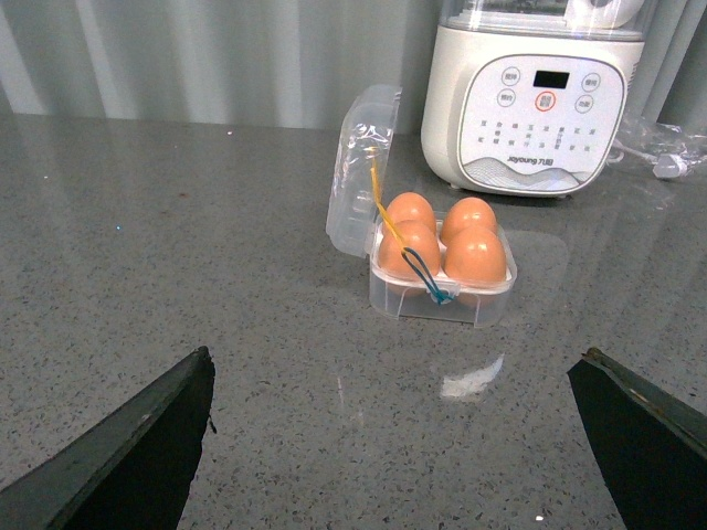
Q1. Does the direction the gripper faces take it within 4 cm of the smooth orange-brown egg located at x=472, y=210? Answer yes or no.
A1. No.

Q2. How much does the wrist need to advance for the fingertips to be even with the smooth orange-brown egg located at x=472, y=210? Round it.
A2. Roughly 23 cm.

